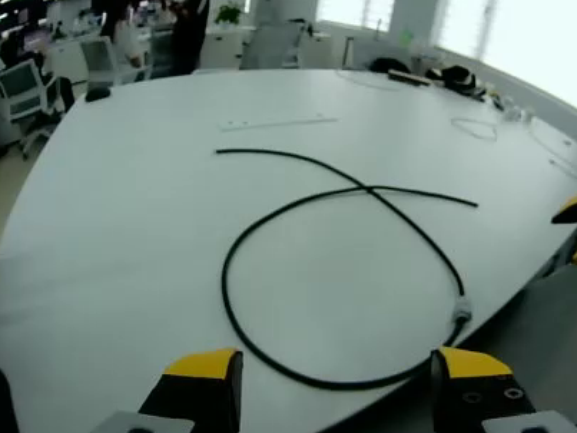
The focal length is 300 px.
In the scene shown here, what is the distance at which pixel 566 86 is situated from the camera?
4.339 feet

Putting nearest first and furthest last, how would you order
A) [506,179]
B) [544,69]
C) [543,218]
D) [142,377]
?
[142,377] < [543,218] < [506,179] < [544,69]

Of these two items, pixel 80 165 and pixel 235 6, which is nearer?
pixel 80 165

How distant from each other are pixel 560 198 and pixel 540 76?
5.933 ft

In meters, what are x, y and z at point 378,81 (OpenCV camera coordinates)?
(0.380, -0.600, 1.195)

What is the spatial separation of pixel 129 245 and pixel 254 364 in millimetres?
216

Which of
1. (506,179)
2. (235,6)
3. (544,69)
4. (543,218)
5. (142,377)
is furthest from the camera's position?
(235,6)

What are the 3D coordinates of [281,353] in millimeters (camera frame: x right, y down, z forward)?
(-10, 122, 253)

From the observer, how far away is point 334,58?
3236mm

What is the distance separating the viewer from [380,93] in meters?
1.002

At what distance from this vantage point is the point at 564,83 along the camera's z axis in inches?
52.23

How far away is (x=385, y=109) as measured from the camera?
84.7 centimetres

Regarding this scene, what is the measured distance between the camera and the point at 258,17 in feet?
15.619

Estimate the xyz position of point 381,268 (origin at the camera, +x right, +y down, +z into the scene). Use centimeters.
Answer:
(10.8, 6.2, 34.1)

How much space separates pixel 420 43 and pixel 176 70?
2.239m

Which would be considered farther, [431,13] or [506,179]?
[431,13]

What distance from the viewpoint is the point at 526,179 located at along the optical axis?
1.920ft

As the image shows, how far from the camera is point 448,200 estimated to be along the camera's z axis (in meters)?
0.472

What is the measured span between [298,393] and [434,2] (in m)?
3.103

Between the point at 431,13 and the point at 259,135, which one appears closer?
the point at 259,135

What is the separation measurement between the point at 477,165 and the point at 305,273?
537 mm

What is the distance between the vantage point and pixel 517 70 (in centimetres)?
164.6

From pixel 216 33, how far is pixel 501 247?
312.3cm
